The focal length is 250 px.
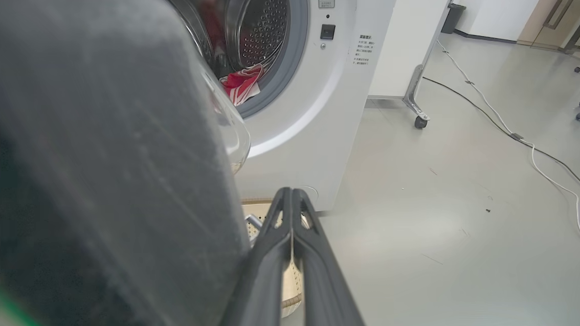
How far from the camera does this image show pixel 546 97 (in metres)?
1.649

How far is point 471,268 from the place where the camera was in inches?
23.87

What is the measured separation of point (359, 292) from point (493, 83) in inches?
76.46

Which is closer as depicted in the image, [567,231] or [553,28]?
[567,231]

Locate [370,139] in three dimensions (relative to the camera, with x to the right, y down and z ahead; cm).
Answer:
(32.8, -9.4, 101.9)

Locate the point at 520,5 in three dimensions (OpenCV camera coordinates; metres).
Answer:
(2.406, -1.650, 2.482)

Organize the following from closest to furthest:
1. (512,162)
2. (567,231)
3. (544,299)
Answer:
(544,299) < (567,231) < (512,162)

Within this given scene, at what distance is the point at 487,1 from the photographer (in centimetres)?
249.3

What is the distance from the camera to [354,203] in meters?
0.743

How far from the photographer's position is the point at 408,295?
543 mm

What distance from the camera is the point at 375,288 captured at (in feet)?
1.798

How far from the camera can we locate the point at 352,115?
480 mm

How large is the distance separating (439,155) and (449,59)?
155.2cm

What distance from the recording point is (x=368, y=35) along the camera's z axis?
38.5 cm

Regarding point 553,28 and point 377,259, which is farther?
point 553,28

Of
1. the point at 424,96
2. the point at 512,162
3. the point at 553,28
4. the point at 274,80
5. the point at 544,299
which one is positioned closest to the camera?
the point at 274,80

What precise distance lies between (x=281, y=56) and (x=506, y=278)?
74.9 cm

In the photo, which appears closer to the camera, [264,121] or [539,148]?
[264,121]

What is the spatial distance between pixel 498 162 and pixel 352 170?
0.653 metres

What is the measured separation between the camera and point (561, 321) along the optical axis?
0.513 metres

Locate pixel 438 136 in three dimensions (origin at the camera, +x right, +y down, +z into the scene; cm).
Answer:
(65.3, -11.5, 109.1)

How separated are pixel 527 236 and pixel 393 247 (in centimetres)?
44.2

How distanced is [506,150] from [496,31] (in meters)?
2.537
